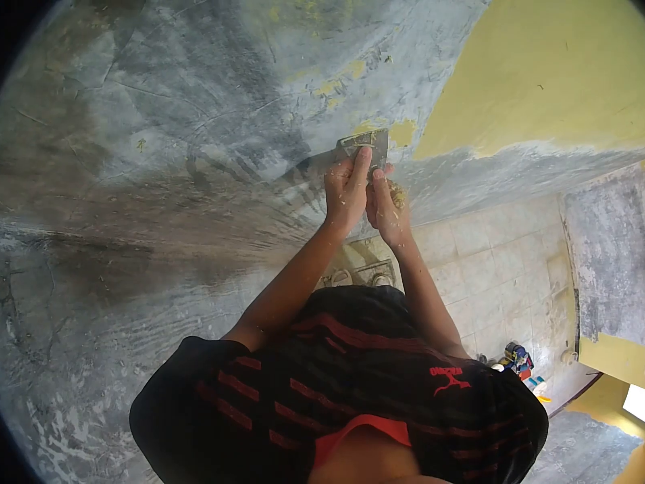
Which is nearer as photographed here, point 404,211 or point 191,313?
point 404,211

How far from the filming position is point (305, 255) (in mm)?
394

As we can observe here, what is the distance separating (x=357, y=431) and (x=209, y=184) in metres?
0.394

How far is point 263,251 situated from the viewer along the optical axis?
4.450 feet

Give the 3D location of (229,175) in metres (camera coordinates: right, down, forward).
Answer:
(-0.150, -0.107, 0.370)

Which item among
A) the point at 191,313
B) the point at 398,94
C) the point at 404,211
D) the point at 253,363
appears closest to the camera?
the point at 253,363

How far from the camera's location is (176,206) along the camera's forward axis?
0.414 meters

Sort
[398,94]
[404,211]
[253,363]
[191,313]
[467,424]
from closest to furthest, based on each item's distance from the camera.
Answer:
[467,424], [253,363], [398,94], [404,211], [191,313]

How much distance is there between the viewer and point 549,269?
1.955 m

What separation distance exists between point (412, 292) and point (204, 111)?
400 mm

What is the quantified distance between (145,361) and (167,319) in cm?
14.5

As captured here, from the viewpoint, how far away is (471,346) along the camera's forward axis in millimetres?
2061

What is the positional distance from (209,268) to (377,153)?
723 millimetres

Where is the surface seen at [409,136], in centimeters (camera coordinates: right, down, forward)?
(14.0, -17.6, 36.6)

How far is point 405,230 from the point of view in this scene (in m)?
0.390

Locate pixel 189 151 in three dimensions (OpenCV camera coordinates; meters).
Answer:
(-0.166, -0.111, 0.261)

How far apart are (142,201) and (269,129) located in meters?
0.264

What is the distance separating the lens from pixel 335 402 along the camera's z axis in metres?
0.182

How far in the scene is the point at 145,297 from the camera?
48.3 centimetres

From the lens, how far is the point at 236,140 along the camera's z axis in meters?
0.277

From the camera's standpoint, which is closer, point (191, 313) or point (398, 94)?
point (398, 94)

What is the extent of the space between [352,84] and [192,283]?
72.2 centimetres
